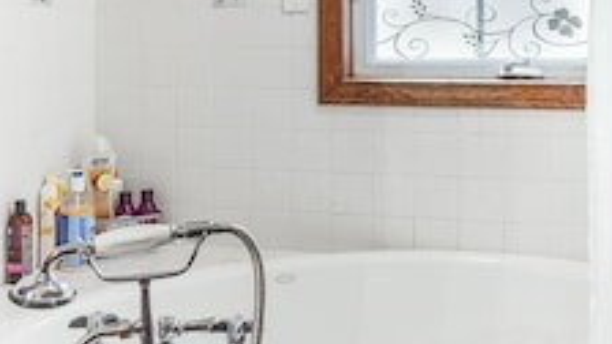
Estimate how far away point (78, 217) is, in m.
2.035
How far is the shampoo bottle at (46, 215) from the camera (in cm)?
205.5
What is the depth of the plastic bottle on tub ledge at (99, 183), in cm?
218.2
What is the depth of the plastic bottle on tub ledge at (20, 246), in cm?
195.5
